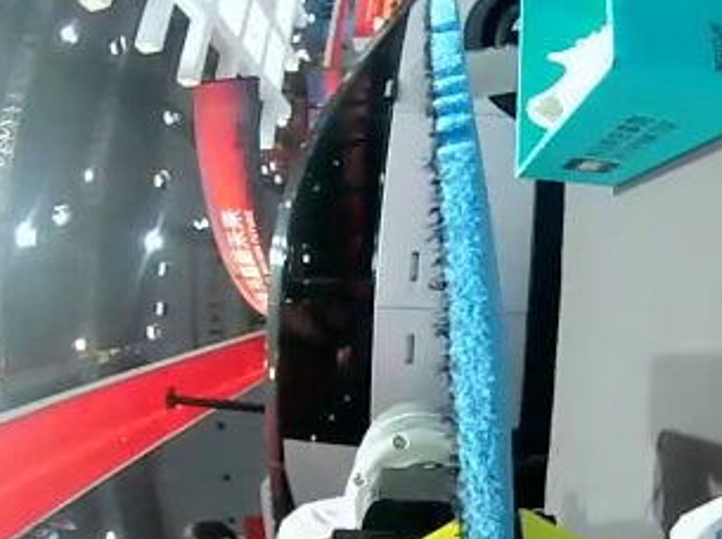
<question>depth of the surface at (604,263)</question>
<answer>0.64 m</answer>
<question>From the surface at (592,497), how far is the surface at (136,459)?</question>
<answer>6.31 m</answer>
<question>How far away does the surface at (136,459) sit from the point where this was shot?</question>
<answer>5.62 m</answer>
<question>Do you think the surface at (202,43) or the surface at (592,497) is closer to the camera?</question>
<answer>the surface at (592,497)</answer>
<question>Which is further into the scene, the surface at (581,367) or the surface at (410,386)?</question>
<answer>the surface at (410,386)</answer>
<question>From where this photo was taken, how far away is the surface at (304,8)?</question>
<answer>6.66 m</answer>
